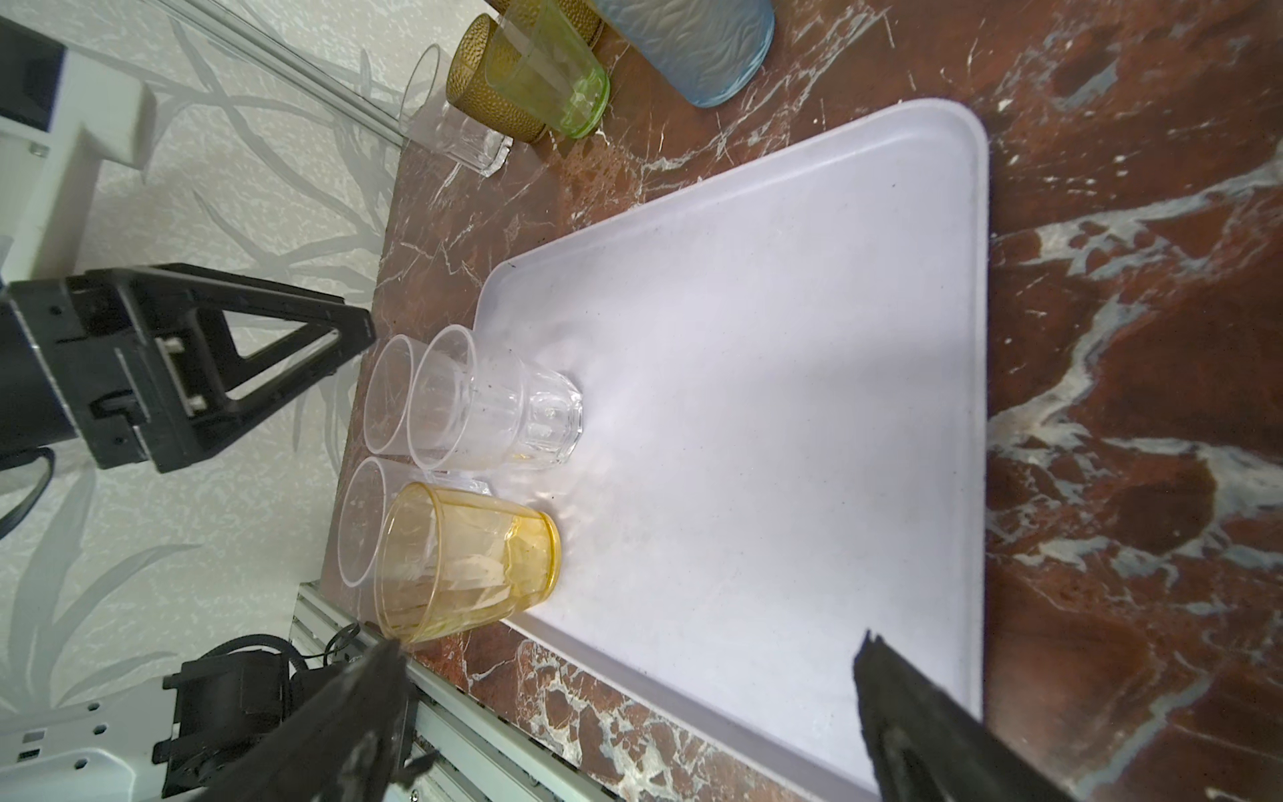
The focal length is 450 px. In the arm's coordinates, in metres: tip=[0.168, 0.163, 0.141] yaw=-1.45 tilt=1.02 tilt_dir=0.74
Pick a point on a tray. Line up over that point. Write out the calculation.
Tray: at (759, 321)
Going straight down, the gripper lands at: (838, 605)
Offset right in the picture ≈ -0.023 m
Offset up in the picture ≈ 0.129 m
Picture right, in the arm's axes = (cos(yaw), sin(yaw)) = (cos(-1.45), sin(-1.45)) = (0.121, -0.993)
Picture up, in the arm's axes = (-sin(yaw), cos(yaw)) = (0.993, 0.121)
Move = offset right × picture right + offset up × picture up = -0.023 × (0.121, -0.993) + 0.129 × (0.993, 0.121) = (0.125, 0.038) m
Target = tip + move = (0.168, 0.163) + (0.125, 0.038) = (0.293, 0.201) m
Length of the move = √(0.125² + 0.038²) = 0.131 m
Already lined up (within 0.02 m)? 0.131 ≥ 0.02, so no
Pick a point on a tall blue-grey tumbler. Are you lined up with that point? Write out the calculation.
Tall blue-grey tumbler: at (705, 40)
Going straight down, the gripper lands at: (838, 605)
Offset right in the picture ≈ -0.019 m
Offset up in the picture ≈ 0.275 m
Picture right, in the arm's axes = (cos(yaw), sin(yaw)) = (cos(-1.45), sin(-1.45)) = (0.121, -0.993)
Picture up, in the arm's axes = (-sin(yaw), cos(yaw)) = (0.993, 0.121)
Move = offset right × picture right + offset up × picture up = -0.019 × (0.121, -0.993) + 0.275 × (0.993, 0.121) = (0.271, 0.052) m
Target = tip + move = (0.168, 0.163) + (0.271, 0.052) = (0.439, 0.215) m
Length of the move = √(0.271² + 0.052²) = 0.276 m
Lined up (within 0.02 m)? 0.276 ≥ 0.02, so no
